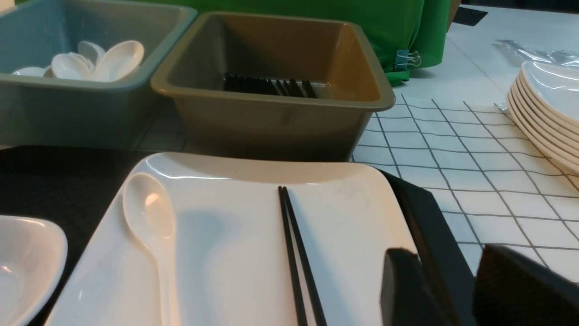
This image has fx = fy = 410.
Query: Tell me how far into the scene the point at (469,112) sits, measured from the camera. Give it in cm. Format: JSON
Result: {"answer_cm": 59.1}
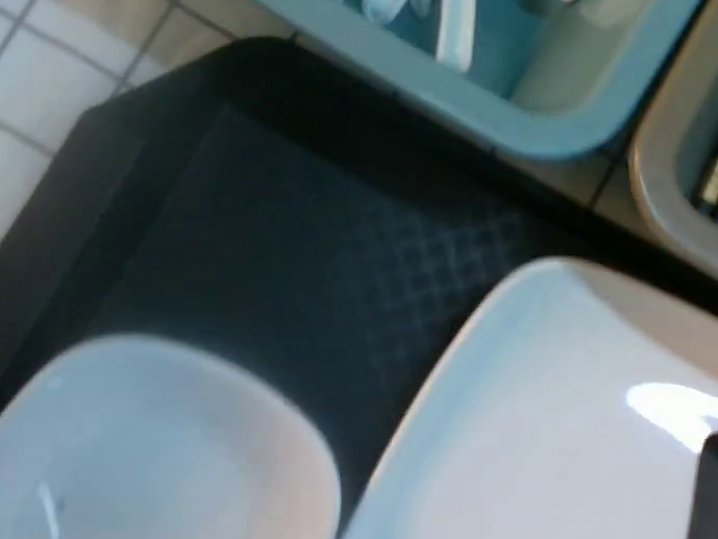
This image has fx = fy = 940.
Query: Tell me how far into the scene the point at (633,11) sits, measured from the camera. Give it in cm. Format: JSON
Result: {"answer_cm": 30.8}
